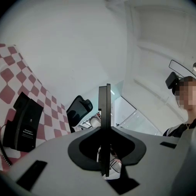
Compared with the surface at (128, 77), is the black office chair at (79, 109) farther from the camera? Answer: nope
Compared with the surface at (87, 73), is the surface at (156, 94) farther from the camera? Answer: yep
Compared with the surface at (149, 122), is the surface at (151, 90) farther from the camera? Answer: yep
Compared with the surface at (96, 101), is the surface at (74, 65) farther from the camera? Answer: nope
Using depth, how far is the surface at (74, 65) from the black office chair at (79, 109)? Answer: My estimate is 0.81 m.
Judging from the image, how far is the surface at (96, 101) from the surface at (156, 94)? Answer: Around 2.25 m, point to point.
